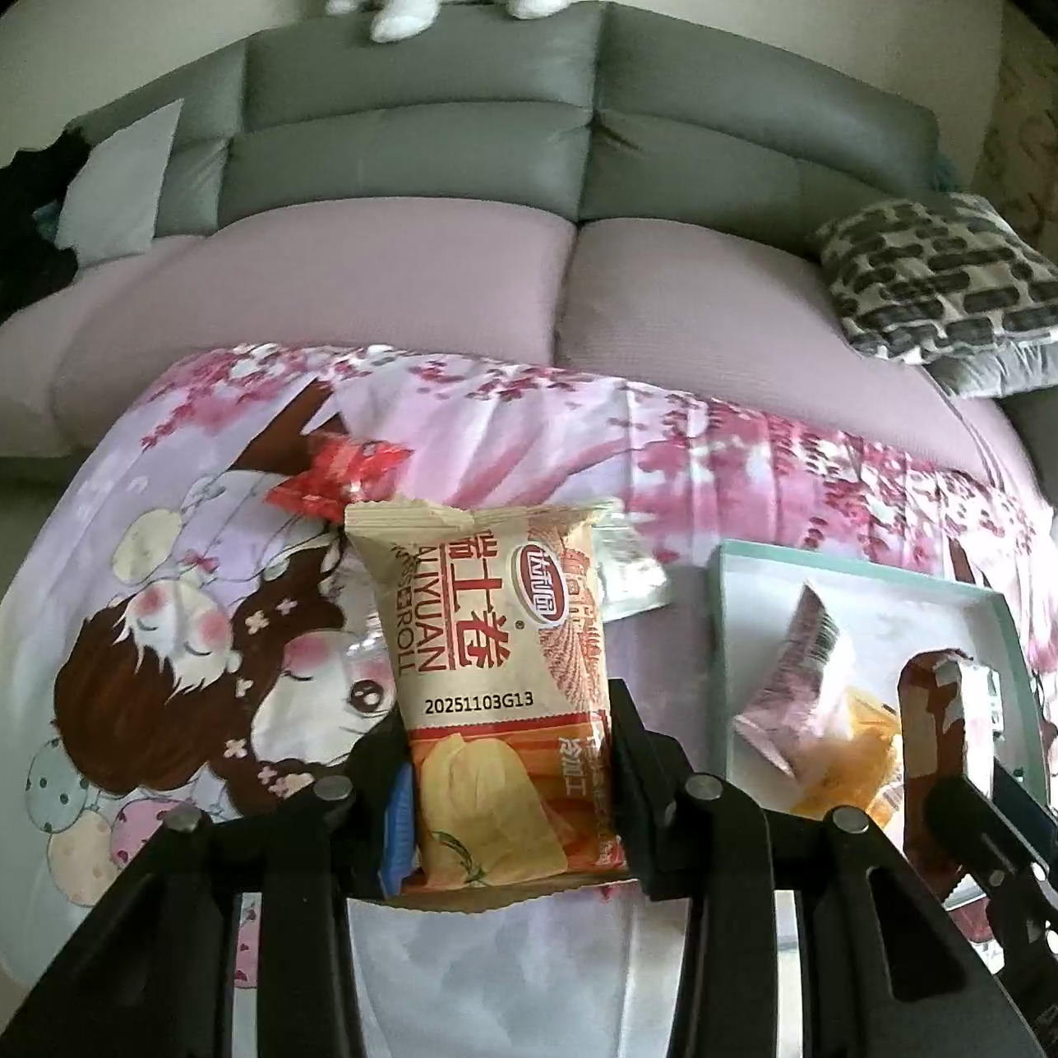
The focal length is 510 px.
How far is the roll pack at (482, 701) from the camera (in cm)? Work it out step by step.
Real size ≈ 4.3 cm
Opposite edges: (398, 707), (608, 693)
Size in the image = √((608 − 398)² + (707 − 693)²) = 210 px
Depth = focal length × real size / size in the image = 510 × 4.3 / 210 = 10.4 cm
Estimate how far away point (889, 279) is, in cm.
43.5
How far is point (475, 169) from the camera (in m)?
0.72
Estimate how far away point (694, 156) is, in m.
0.65
